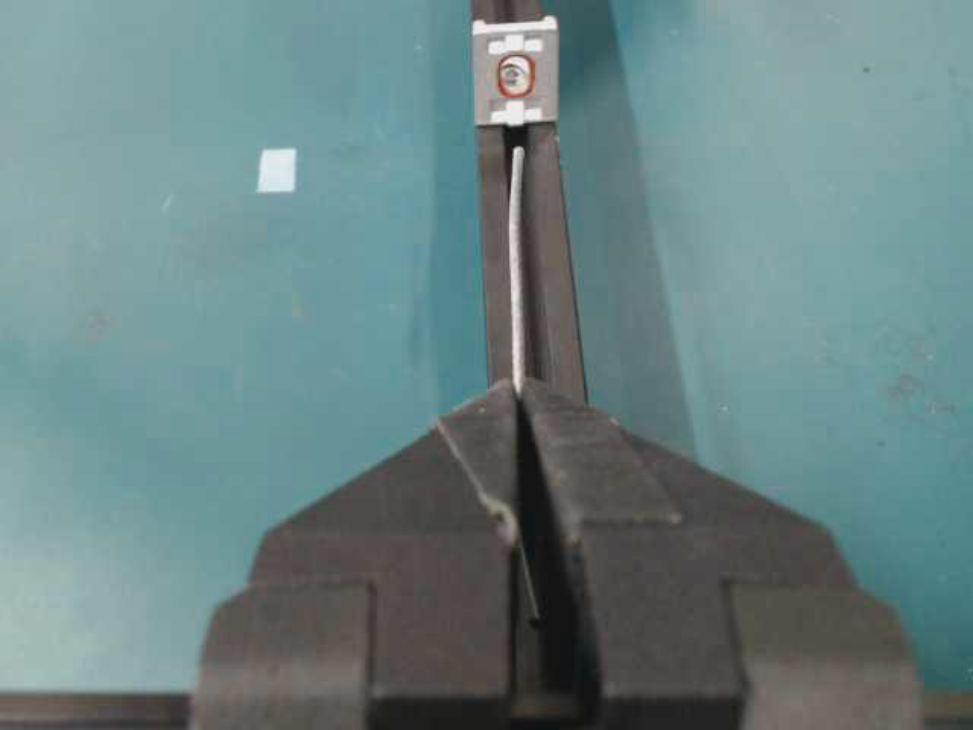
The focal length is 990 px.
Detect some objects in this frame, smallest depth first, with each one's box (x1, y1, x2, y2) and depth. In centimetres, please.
- black metal rail: [471, 0, 587, 402], 20.3 cm
- white square sticker: [257, 149, 296, 193], 29.2 cm

